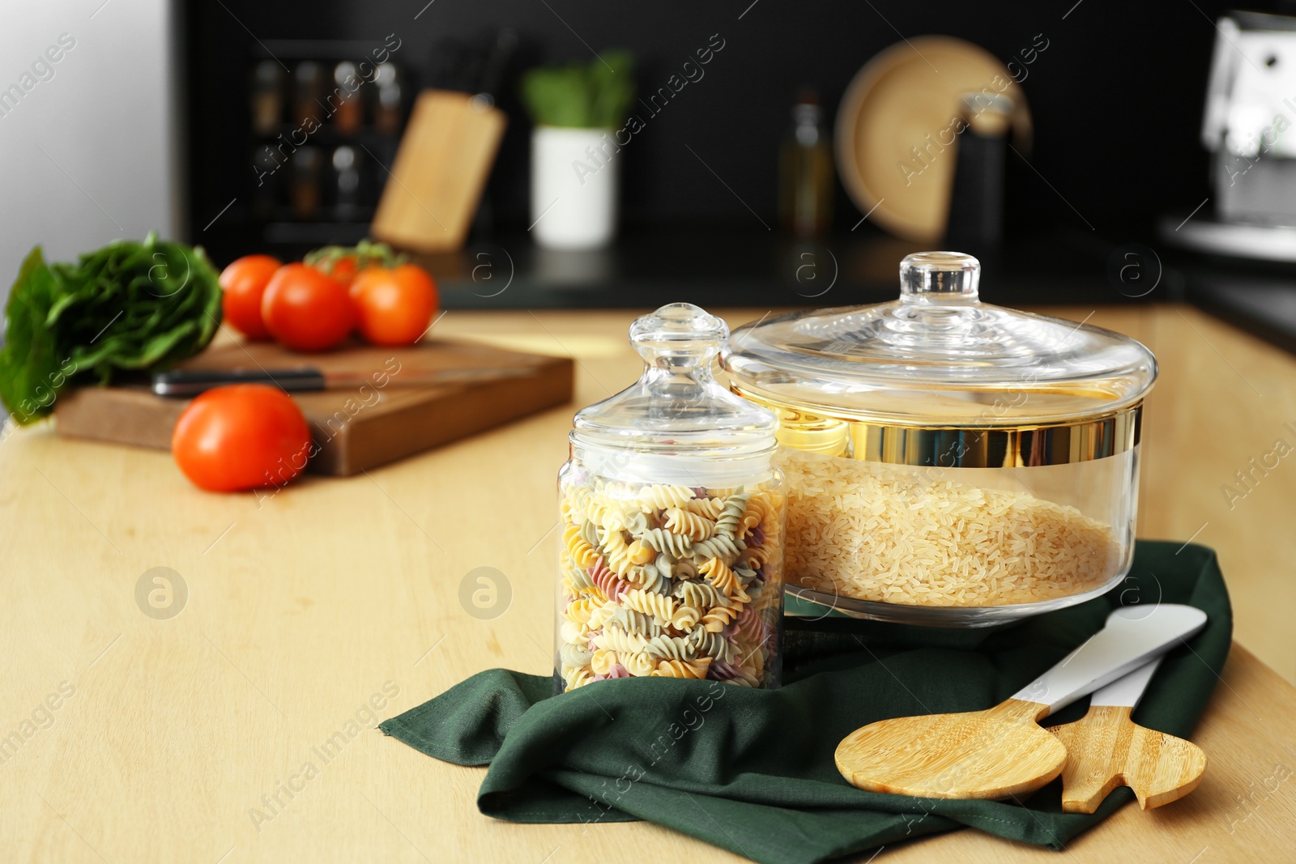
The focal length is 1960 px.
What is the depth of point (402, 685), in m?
0.914
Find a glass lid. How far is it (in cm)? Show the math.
Position in the image: (940, 356)
Edges: (726, 352), (1153, 364)
Size in the image = √((1153 - 726)² + (364 - 352)²) = 427 px
Real size ≈ 19.3 cm
Distance = focal length · real size / size in the image = 1960 · 19.3 / 427 = 88.6 cm
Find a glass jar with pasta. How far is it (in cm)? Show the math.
Position in the image: (671, 521)
Edges: (662, 676), (682, 304)
Size in the image = √((682 - 662)² + (676 - 304)²) = 373 px
Real size ≈ 15.7 cm
Distance = focal length · real size / size in the image = 1960 · 15.7 / 373 = 82.5 cm
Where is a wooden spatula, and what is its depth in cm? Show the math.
Position in the image: (1010, 723)
Edges: (870, 790), (1204, 617)
Size in the image = √((1204 - 870)² + (790 - 617)²) = 376 px
Real size ≈ 16.0 cm
Distance = focal length · real size / size in the image = 1960 · 16.0 / 376 = 83.4 cm
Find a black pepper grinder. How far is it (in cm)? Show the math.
Position in the image: (980, 176)
Edges: (974, 254), (985, 93)
Size in the image = √((985 - 974)² + (254 - 93)²) = 161 px
Real size ≈ 19.6 cm
Distance = focal length · real size / size in the image = 1960 · 19.6 / 161 = 238.6 cm
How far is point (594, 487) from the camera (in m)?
0.821
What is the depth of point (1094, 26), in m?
2.543
